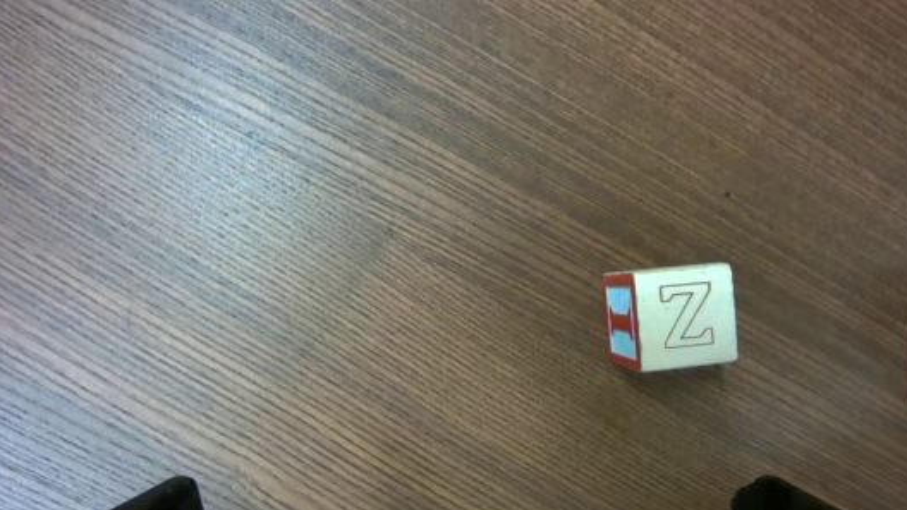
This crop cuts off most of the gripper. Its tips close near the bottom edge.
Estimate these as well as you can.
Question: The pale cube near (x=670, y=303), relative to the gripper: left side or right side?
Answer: Right

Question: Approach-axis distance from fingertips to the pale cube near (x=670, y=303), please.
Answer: About 7.7 cm

